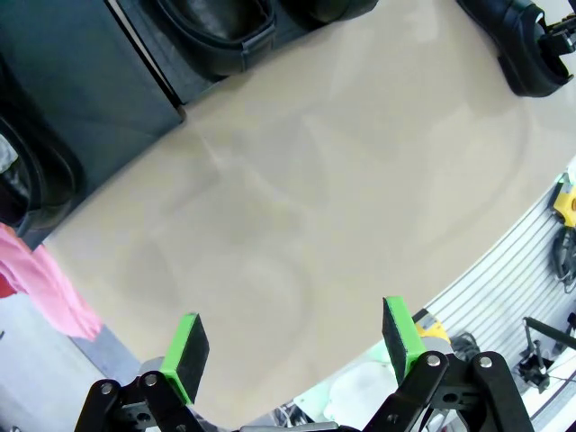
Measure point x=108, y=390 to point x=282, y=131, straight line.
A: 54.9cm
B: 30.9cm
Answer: B: 30.9cm
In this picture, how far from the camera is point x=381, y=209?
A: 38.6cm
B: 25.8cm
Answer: A: 38.6cm
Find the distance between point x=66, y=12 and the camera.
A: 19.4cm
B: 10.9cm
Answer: A: 19.4cm
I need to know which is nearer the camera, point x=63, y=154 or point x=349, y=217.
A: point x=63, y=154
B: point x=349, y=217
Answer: A: point x=63, y=154
